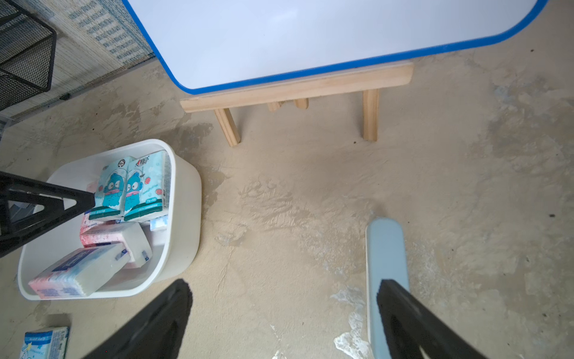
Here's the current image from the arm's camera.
further back: pixel 83,135 or pixel 327,135:
pixel 83,135
depth of pixel 409,113:
9.2 inches
sensor-to-pixel 461,135 distance:
8.3 inches
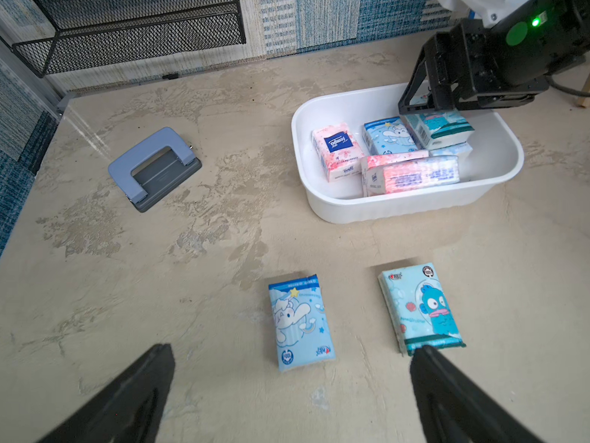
further back: pixel 357,85 or pixel 67,344:
pixel 357,85
depth of pixel 213,305:
10.8 inches
sensor-to-pixel 91,222 distance:
13.2 inches
